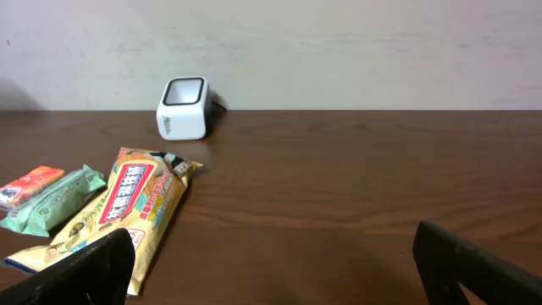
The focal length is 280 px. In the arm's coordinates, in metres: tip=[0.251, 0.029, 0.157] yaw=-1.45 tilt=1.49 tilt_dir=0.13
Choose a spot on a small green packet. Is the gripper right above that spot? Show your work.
Small green packet: pixel (46, 210)
Where the gripper would land: below the image
Gap right in the image ≈ -0.271 m
Gap up in the image ≈ 0.178 m
Image right, in the arm's axes = (cos(yaw), sin(yaw)) = (cos(-1.45), sin(-1.45)) = (0.121, -0.993)
Image up, in the arm's axes = (-sin(yaw), cos(yaw)) = (0.993, 0.121)
Move = gap right · image right + gap up · image up = -0.271 · (0.121, -0.993) + 0.178 · (0.993, 0.121) = (0.144, 0.291) m
Goal = tip + move = (0.251, 0.029) + (0.144, 0.291) = (0.395, 0.320) m
Distance to move = √(0.144² + 0.291²) = 0.325 m
Lined up (within 0.02 m)? 0.325 ≥ 0.02, so no
